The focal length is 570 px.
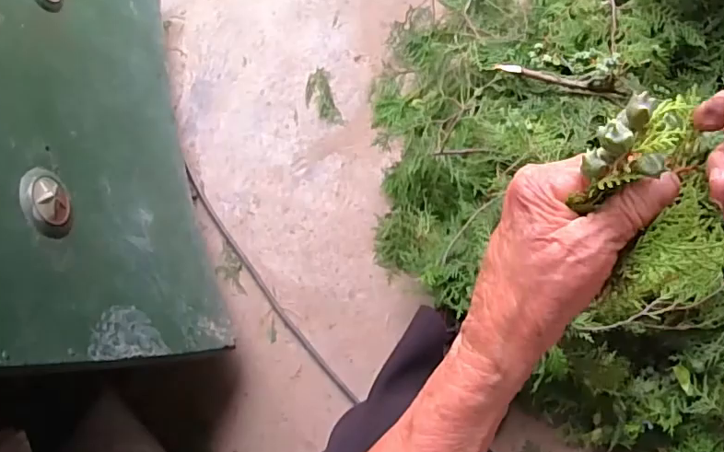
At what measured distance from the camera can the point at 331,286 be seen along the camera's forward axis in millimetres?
852

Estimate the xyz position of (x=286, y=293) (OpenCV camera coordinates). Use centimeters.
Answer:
(-12.2, 10.4, 88.9)

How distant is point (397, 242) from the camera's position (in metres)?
0.790

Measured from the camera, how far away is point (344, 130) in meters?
0.881

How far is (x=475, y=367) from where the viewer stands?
0.819 ft

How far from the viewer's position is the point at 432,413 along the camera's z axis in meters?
0.257

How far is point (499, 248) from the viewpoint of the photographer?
0.822ft

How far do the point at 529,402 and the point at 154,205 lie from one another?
61.2cm

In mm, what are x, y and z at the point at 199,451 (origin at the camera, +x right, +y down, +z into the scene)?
(-319, 391, 944)

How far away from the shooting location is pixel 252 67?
3.199 ft

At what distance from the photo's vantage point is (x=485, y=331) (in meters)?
0.246

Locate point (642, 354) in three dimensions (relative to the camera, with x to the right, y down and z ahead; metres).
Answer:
(0.333, 0.160, 0.613)

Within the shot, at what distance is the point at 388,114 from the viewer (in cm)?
83.8

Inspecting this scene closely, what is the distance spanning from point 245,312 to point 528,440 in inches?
19.19
